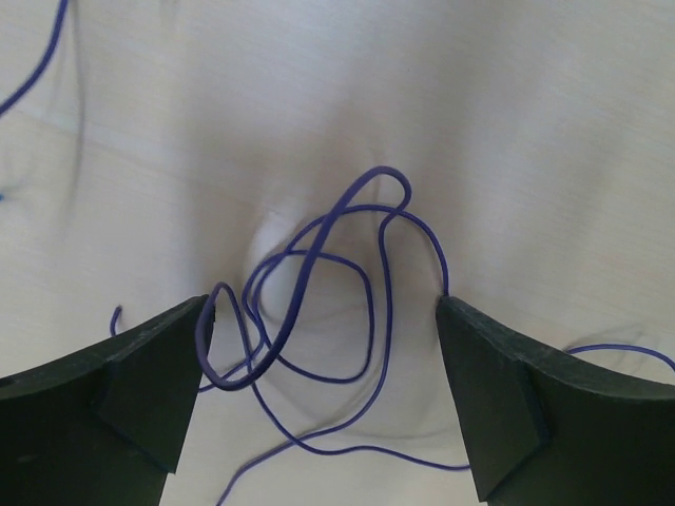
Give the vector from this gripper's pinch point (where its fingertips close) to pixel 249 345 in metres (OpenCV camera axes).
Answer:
(-0.030, 0.017, 0.011)

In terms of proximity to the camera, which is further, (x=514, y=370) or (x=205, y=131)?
(x=205, y=131)

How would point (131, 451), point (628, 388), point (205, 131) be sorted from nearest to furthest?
point (628, 388) < point (131, 451) < point (205, 131)

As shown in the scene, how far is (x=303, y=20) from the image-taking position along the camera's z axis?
117 mm

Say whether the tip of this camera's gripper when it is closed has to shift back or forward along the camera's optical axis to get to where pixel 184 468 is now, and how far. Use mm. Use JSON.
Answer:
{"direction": "forward", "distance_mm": 39}

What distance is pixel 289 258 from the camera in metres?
0.146

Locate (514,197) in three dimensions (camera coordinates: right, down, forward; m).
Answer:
(0.057, -0.020, 0.136)

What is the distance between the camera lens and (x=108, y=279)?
0.151 m

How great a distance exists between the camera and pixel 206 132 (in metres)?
0.130

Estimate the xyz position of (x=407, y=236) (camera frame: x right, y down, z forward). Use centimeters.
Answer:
(2.3, -0.8, 14.2)

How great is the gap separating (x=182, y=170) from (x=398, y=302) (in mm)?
87

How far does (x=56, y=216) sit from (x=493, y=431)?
0.502ft

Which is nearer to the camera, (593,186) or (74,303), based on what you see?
(593,186)

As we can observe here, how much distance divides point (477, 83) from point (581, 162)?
4.3cm

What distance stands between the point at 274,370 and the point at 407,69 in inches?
4.70

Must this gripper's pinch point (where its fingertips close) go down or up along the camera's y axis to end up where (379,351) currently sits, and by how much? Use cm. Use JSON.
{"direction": "down", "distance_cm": 2.0}

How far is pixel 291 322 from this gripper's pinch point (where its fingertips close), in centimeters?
1.5

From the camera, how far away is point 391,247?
144mm

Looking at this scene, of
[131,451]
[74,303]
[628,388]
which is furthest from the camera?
[74,303]

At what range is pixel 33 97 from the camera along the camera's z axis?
12.7cm

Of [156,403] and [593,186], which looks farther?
[593,186]

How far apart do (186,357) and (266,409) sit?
61mm

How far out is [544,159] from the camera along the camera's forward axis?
0.131 meters

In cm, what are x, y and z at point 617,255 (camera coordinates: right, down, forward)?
(9.7, -0.1, 14.3)

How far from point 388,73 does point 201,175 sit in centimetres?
6.7

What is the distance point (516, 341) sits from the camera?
3.84 inches

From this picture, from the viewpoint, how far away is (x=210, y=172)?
135mm
